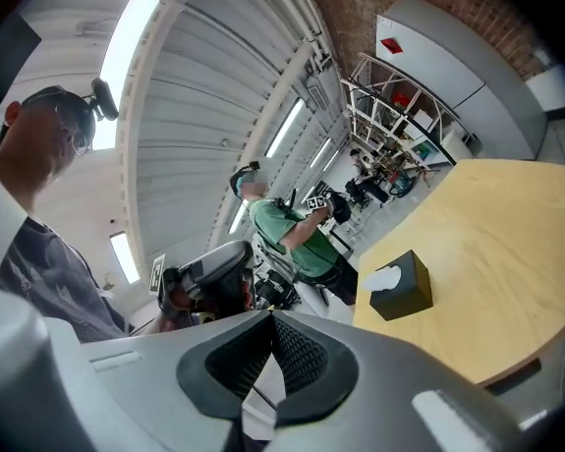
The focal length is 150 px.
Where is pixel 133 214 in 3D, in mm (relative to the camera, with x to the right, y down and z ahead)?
(-1790, -164, 1312)

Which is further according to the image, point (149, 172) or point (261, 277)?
point (261, 277)

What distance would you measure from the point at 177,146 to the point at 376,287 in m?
2.259

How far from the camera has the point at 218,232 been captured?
3.616 metres

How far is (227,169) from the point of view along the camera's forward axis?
2587 mm

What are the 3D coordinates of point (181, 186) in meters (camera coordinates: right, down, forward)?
(-1.537, -0.632, 1.971)

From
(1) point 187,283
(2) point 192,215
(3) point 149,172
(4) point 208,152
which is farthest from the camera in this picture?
(2) point 192,215

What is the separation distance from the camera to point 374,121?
231.9cm

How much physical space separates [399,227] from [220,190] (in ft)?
9.693

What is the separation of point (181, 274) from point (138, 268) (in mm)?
2858

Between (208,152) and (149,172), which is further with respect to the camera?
(208,152)

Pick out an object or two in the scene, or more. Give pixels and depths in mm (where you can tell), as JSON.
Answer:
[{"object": "box", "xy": [402, 285], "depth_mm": 240}, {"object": "table", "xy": [507, 255]}]

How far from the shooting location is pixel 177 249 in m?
2.827

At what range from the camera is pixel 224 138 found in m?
2.036

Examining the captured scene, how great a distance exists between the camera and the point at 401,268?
10.94 inches

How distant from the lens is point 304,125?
11.687 ft

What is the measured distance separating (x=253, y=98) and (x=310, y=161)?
373.1cm

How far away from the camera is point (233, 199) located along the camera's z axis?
3.167 m
